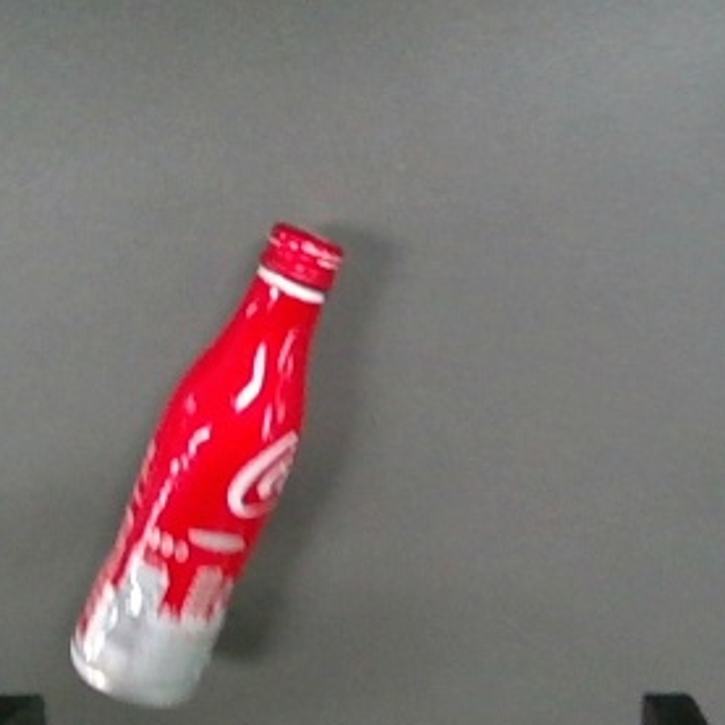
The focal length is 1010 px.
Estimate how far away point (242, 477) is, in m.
0.371
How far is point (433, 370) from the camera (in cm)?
40.8
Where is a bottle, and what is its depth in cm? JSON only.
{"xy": [218, 456], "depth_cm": 36.9}
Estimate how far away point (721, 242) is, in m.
0.401
